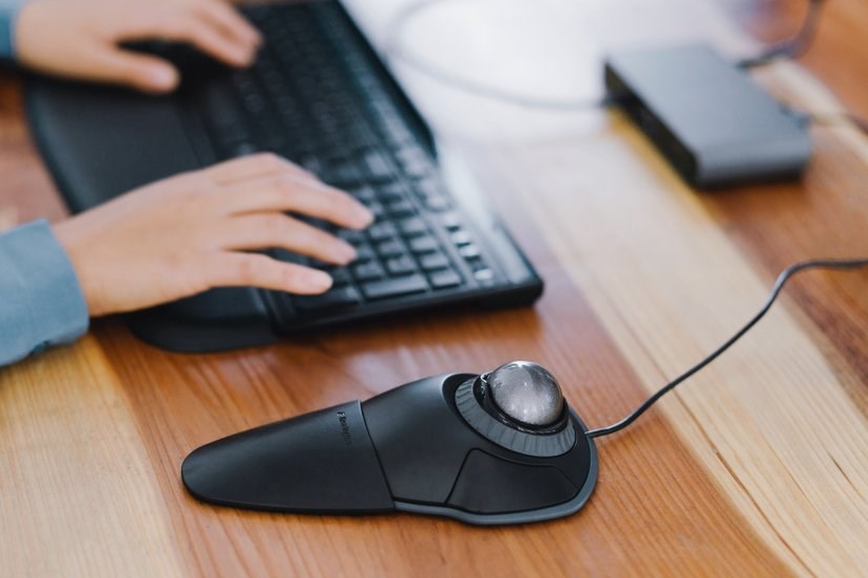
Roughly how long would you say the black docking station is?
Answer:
About 0.131 meters
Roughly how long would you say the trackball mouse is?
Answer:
About 0.186 meters
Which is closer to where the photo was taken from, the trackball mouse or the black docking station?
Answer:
The trackball mouse
